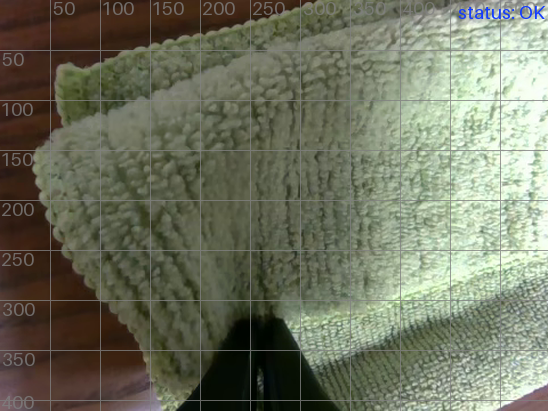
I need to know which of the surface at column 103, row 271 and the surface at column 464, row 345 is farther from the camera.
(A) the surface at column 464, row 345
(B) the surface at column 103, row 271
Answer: (A)
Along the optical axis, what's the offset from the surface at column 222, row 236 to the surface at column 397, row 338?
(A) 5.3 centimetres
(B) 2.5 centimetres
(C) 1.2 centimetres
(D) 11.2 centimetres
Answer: (B)
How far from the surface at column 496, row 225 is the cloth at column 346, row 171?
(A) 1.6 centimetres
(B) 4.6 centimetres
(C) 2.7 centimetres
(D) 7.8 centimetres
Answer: (B)
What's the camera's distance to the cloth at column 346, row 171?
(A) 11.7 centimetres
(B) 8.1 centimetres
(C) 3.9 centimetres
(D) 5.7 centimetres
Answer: (B)
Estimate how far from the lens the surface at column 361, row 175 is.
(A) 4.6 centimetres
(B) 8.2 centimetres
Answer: (B)
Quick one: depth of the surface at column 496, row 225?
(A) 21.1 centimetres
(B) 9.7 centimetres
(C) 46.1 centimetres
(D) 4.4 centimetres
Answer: (B)
